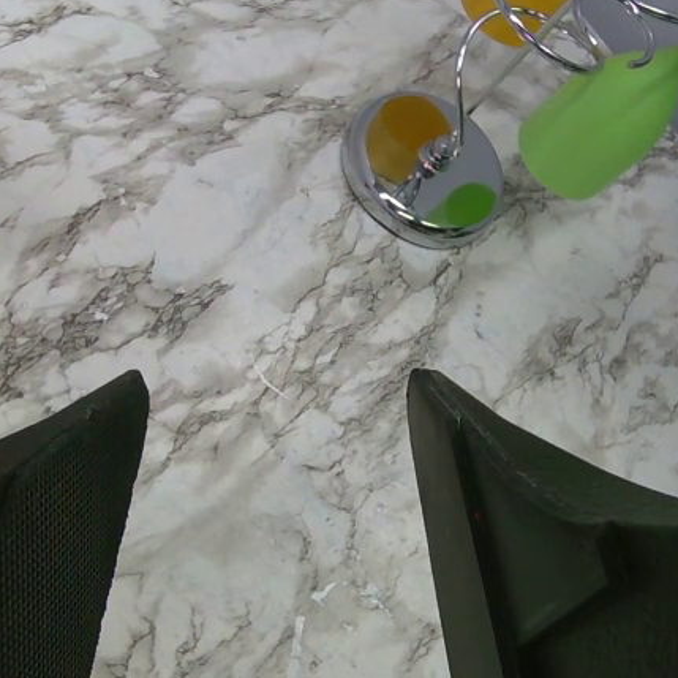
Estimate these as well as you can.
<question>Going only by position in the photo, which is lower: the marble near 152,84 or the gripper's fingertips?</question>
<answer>the gripper's fingertips</answer>
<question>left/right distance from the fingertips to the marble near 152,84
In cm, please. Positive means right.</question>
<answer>-10.9</answer>
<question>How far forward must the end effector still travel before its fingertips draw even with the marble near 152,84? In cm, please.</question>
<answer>35.6</answer>
